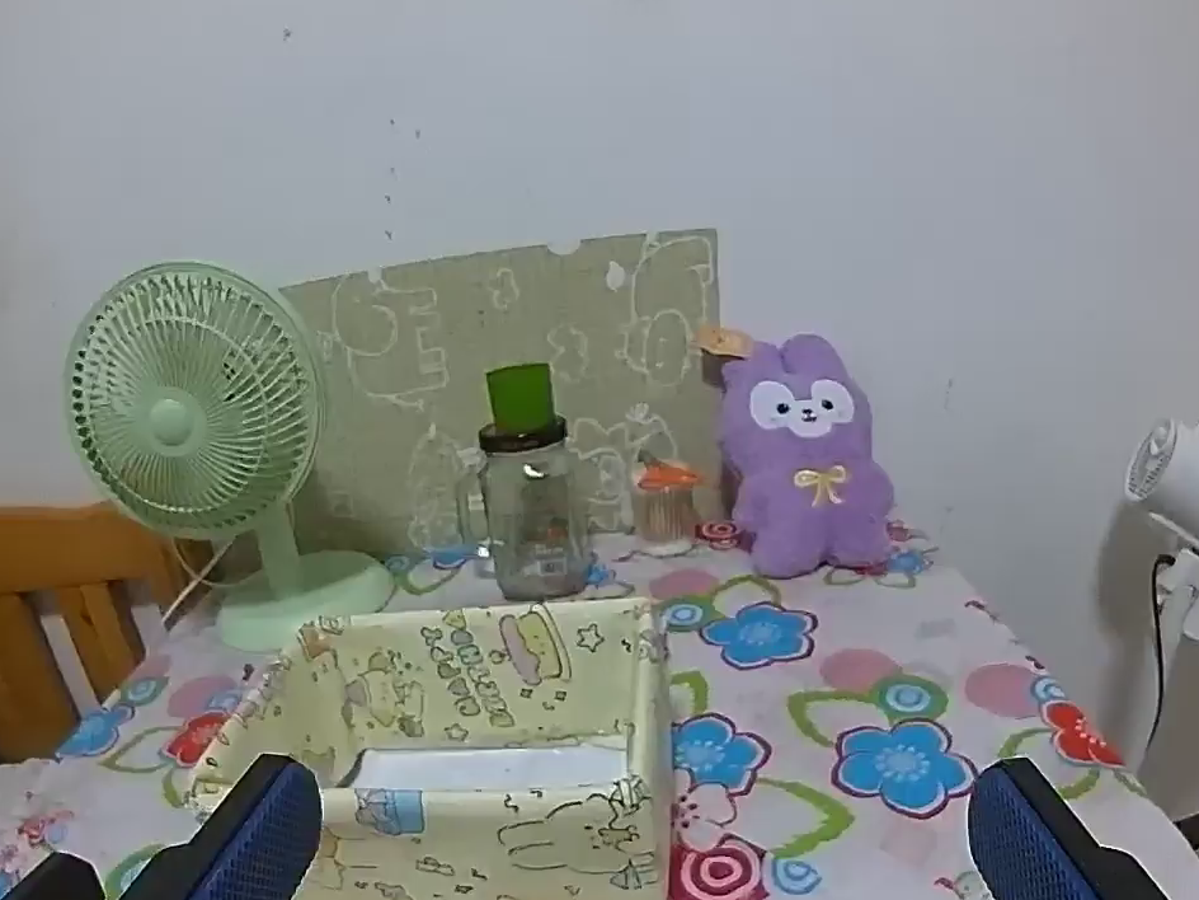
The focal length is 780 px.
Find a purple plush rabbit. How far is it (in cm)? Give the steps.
Position in the image: (814, 498)
Edge pixels: (732, 464), (870, 445)
Apparent size = sqrt((870 - 732)^2 + (464 - 445)^2) = 139 px
Physical size ≈ 12.0 cm
Depth = focal length * physical size / apparent size = 780 * 12.0 / 139 = 67.3 cm
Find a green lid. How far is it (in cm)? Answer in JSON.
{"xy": [518, 389], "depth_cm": 59.4}
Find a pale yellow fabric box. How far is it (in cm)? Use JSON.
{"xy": [504, 676], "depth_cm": 41.3}
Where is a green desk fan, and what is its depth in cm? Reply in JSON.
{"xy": [193, 383], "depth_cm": 47.9}
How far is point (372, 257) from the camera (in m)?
0.67
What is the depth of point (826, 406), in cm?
64.9
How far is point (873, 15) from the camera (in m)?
0.60
